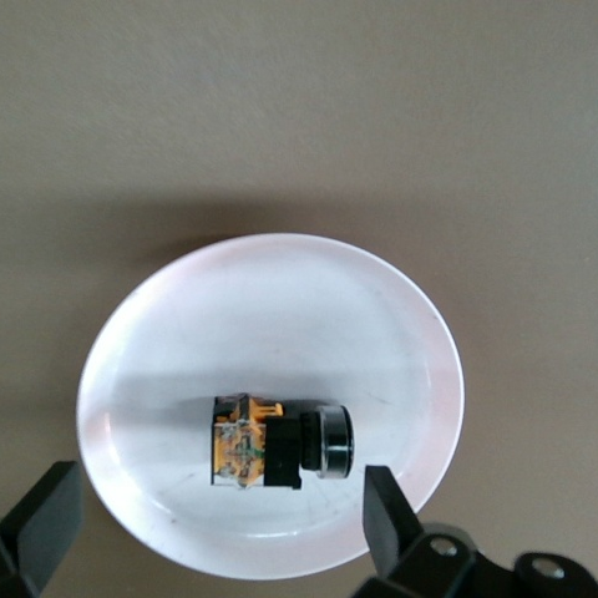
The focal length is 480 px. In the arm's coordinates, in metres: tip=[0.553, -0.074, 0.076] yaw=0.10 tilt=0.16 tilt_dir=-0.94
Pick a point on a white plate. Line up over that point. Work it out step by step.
White plate: pixel (273, 317)
Where the gripper would land: (223, 400)
Gap right in the image ≈ 0.025 m
Gap up in the image ≈ 0.035 m
Image right, in the arm's axes = (cos(yaw), sin(yaw)) = (cos(0.10), sin(0.10)) = (0.995, 0.100)
Image up, in the arm's axes = (-sin(yaw), cos(yaw)) = (-0.100, 0.995)
Move = gap right · image right + gap up · image up = 0.025 · (0.995, 0.100) + 0.035 · (-0.100, 0.995) = (0.021, 0.037) m
Goal = tip + move = (0.553, -0.074) + (0.021, 0.037) = (0.574, -0.037) m
Length of the move = √(0.021² + 0.037²) = 0.043 m
Already lined up (within 0.02 m)? 0.043 ≥ 0.02, so no
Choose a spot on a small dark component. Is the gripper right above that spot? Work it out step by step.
Small dark component: pixel (264, 439)
Where the gripper would land: (223, 400)
Gap right in the image ≈ 0.017 m
Gap up in the image ≈ -0.012 m
Image right, in the arm's axes = (cos(yaw), sin(yaw)) = (cos(0.10), sin(0.10)) = (0.995, 0.100)
Image up, in the arm's axes = (-sin(yaw), cos(yaw)) = (-0.100, 0.995)
Move = gap right · image right + gap up · image up = 0.017 · (0.995, 0.100) + (-0.012) · (-0.100, 0.995) = (0.018, -0.010) m
Goal = tip + move = (0.553, -0.074) + (0.018, -0.010) = (0.571, -0.084) m
Length of the move = √(0.018² + (-0.010)²) = 0.021 m
Lined up (within 0.02 m)? 0.021 ≥ 0.02, so no
